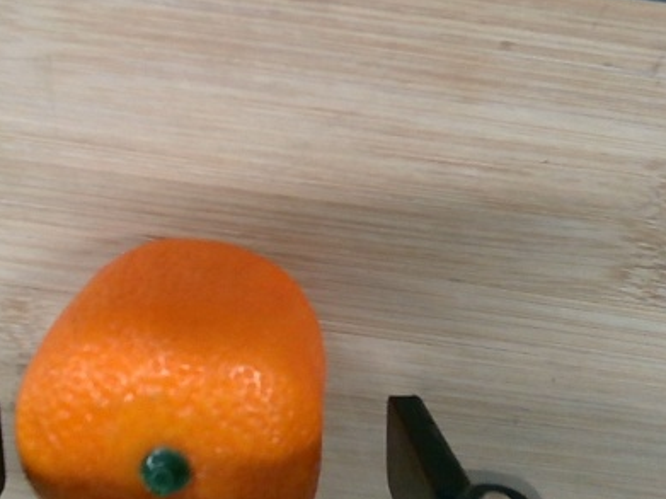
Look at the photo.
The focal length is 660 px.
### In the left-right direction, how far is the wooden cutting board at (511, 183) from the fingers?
Something like 3.0 in right.

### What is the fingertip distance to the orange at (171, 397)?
The orange at (171, 397) is 2.1 in away.

